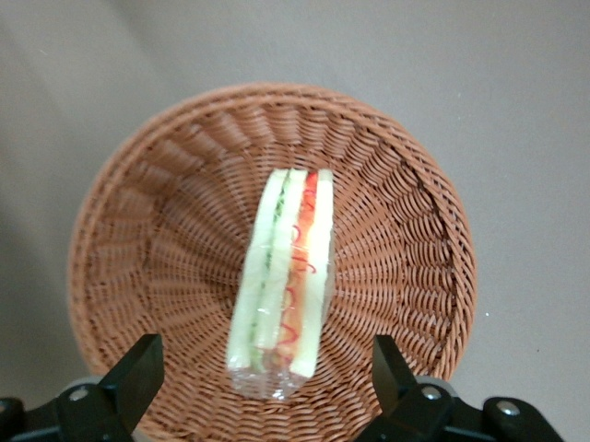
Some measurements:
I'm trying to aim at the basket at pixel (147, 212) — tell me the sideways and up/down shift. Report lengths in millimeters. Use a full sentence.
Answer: Depth aside, aligning with the basket needs a move of 106 millimetres to the left and 42 millimetres up.
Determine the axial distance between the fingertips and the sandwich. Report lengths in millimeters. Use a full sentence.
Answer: Moving straight along its axis, the tool tip reaches the level of the sandwich after 48 millimetres.
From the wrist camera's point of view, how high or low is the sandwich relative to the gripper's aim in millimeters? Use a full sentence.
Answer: According to the wrist camera, the sandwich sits relative to the claw's center line at 15 millimetres up.
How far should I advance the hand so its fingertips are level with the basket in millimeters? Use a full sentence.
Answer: Only counting the approach direction, the basket is forward of the fingertip plane by 129 millimetres.
